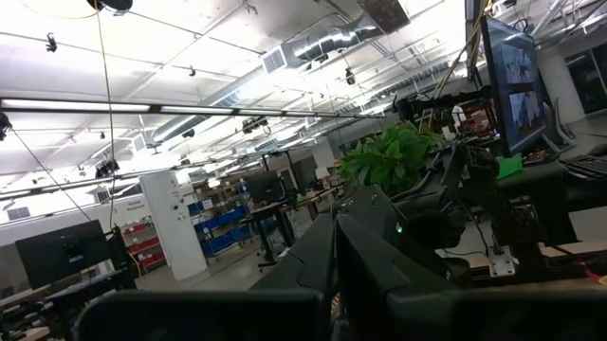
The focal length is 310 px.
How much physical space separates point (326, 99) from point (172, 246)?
3545 millimetres

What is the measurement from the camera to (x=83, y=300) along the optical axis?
8.527ft

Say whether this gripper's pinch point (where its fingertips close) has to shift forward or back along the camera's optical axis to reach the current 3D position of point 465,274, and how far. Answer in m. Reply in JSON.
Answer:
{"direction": "forward", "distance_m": 0.529}

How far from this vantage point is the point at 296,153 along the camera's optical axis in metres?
5.39

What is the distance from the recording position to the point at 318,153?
17.780ft

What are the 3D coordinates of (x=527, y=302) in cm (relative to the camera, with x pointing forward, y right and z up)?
(3.5, 2.5, -1.5)

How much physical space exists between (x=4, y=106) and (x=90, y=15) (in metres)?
1.03

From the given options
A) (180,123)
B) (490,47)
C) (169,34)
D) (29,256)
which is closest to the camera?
(490,47)

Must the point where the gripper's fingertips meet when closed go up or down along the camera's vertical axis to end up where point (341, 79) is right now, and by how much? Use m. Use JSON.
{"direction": "up", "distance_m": 1.607}

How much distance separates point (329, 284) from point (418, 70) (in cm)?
585.9

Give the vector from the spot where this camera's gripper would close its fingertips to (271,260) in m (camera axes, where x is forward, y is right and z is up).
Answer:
(4.389, -0.517, -1.251)

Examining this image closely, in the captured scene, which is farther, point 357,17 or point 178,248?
point 178,248

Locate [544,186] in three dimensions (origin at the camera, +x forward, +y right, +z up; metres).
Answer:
(1.050, 0.824, -0.044)

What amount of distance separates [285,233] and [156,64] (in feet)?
9.31

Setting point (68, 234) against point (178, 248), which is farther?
point (178, 248)

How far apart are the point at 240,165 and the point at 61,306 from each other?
10.950 feet

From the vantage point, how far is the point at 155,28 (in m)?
3.00

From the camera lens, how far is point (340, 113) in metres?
5.27

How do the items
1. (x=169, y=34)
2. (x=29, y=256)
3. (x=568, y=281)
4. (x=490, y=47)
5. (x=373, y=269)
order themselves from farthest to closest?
(x=169, y=34) → (x=29, y=256) → (x=490, y=47) → (x=568, y=281) → (x=373, y=269)

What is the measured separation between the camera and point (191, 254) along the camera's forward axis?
5.18 m

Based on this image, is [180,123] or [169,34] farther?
[180,123]

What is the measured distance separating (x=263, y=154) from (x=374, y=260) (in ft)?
17.66

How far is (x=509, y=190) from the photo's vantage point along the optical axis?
1095mm

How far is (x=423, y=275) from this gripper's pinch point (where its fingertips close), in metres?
0.05

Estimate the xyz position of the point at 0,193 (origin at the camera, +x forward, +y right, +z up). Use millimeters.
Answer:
(4030, -4049, -269)

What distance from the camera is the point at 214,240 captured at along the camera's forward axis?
540.4 cm

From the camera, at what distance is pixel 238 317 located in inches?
1.38
